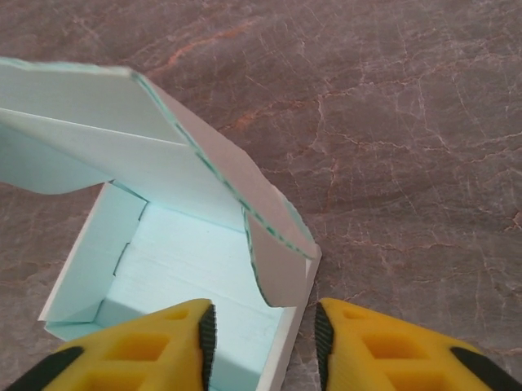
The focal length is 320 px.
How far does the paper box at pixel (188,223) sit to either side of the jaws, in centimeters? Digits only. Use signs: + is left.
5.6

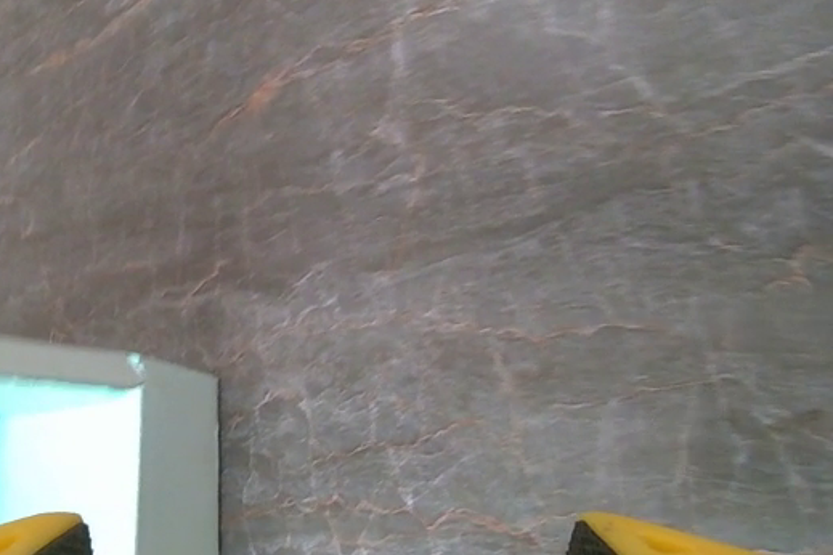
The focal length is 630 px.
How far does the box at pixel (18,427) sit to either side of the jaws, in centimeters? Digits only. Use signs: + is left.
14.8

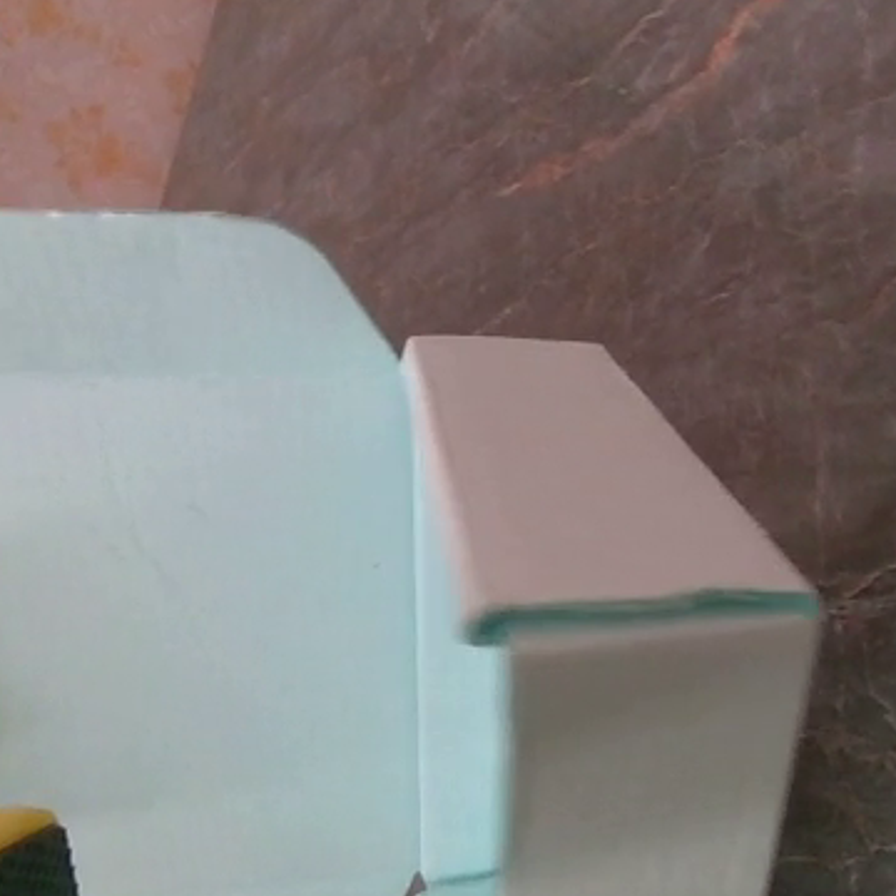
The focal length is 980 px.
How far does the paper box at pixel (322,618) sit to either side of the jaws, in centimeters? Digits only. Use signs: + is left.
5.1

